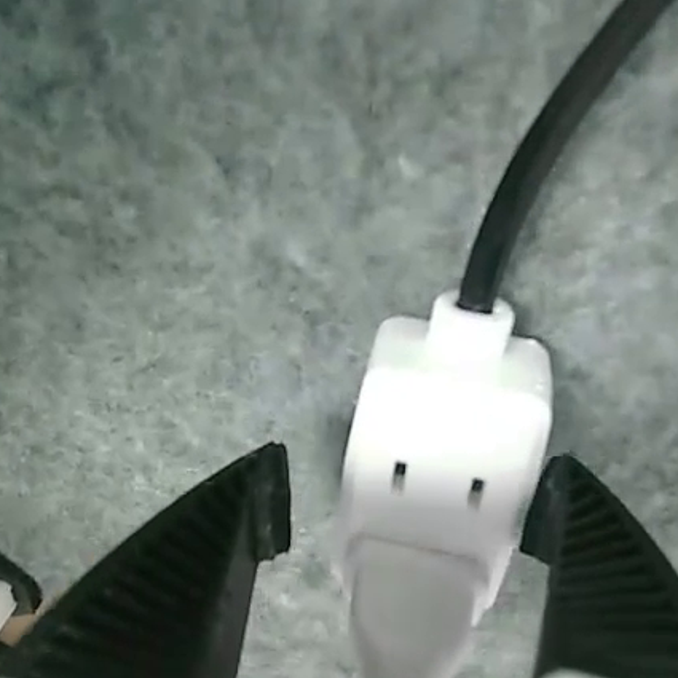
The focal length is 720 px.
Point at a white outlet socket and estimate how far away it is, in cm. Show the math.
Position in the image: (445, 437)
Opposite edges: (352, 428), (540, 470)
Apparent size = √((540 - 352)² + (470 - 428)²) = 193 px
Real size ≈ 3.4 cm
Distance from the camera = focal length · real size / apparent size = 720 · 3.4 / 193 = 12.7 cm
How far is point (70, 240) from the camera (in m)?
0.137
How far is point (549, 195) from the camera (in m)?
0.116
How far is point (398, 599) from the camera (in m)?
0.130
